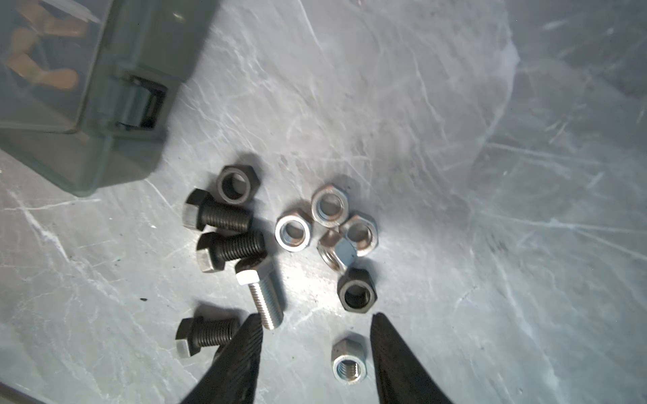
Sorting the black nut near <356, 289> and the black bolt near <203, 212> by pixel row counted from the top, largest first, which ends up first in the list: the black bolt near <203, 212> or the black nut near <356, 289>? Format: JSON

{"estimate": "the black nut"}

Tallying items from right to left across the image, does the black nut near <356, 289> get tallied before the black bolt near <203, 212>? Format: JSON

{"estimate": "yes"}

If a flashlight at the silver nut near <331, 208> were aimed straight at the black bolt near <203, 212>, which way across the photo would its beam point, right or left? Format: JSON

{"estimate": "left"}

